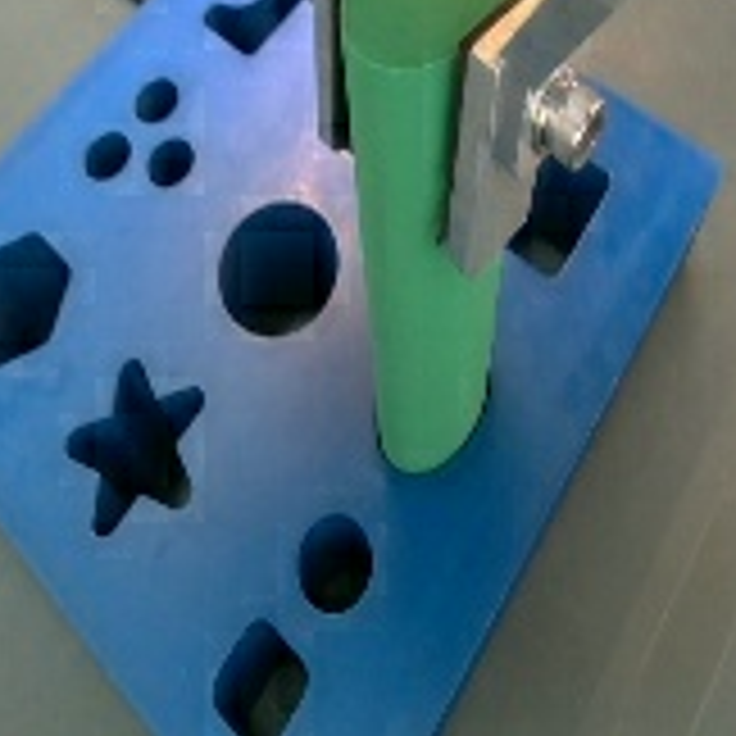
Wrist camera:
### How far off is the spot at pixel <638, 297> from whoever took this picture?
24.0 centimeters

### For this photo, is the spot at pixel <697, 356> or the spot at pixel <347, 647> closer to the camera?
the spot at pixel <347, 647>

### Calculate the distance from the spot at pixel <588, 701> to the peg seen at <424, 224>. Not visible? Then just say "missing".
15.9 centimeters

